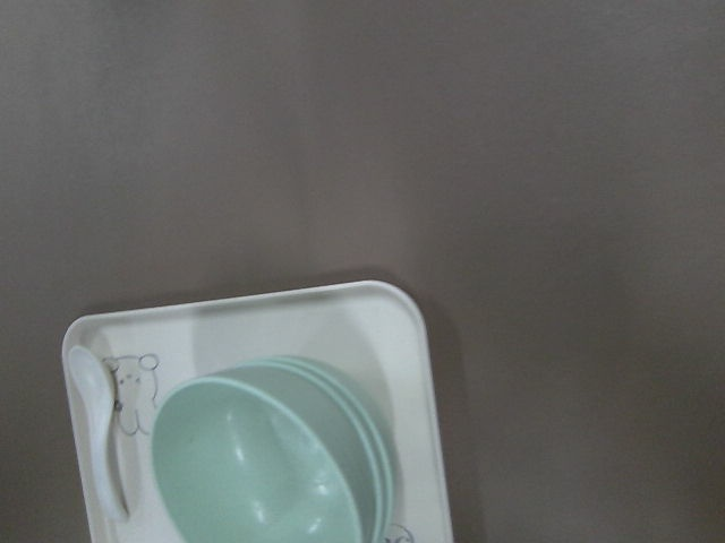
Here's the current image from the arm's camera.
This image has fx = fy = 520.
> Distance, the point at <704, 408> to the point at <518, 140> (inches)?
6.6 in
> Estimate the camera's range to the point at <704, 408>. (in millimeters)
264 mm
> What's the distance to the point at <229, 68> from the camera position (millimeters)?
357 mm
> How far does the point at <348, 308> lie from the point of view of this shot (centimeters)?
33.4 cm
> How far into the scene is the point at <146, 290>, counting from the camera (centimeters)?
40.0 cm
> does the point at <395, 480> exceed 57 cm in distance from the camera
nope
